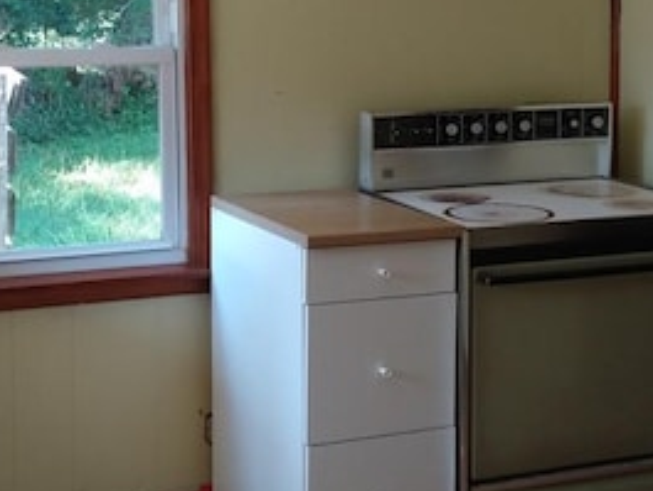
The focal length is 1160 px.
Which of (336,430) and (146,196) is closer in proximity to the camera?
(336,430)

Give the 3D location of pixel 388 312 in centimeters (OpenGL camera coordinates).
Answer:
(13, -14, -256)

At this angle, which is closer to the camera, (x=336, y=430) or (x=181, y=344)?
(x=336, y=430)

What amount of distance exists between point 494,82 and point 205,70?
0.87 m

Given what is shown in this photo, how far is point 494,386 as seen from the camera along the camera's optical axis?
268cm

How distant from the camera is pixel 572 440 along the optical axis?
277cm

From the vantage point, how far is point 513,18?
3312mm

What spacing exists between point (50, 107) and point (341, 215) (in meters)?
0.82

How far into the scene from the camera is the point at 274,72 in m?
3.07

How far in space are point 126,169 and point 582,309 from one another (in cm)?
122

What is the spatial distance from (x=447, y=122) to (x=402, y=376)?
0.82 meters

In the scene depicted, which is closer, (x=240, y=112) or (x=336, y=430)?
(x=336, y=430)

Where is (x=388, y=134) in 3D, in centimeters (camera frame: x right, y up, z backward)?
(16, 30, -306)

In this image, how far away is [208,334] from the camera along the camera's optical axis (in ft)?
10.2

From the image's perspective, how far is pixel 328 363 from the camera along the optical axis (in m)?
2.53

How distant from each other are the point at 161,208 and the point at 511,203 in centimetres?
93

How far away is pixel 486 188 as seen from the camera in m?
3.15

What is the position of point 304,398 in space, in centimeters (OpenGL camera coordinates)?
(-5, -33, -253)

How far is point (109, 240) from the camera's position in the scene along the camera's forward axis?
3070 mm

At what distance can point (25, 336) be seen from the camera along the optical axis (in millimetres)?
2944

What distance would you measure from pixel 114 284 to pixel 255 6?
817 mm
